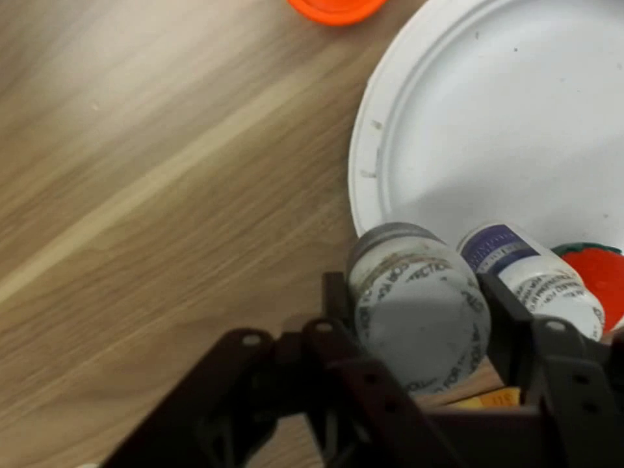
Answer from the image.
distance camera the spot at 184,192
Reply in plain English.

277 millimetres, roughly.

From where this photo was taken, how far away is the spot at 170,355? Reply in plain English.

I'd estimate 320 millimetres.

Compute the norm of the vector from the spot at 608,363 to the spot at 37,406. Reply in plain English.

My estimate is 360 millimetres.

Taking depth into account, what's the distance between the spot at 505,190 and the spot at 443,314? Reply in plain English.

Close to 151 millimetres.

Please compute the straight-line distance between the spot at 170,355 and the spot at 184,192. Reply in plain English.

Around 115 millimetres.

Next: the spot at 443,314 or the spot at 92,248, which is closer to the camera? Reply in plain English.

Should be the spot at 443,314.

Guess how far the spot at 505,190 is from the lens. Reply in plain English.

I'd estimate 267 millimetres.

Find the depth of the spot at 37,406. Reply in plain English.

Approximately 340 millimetres.

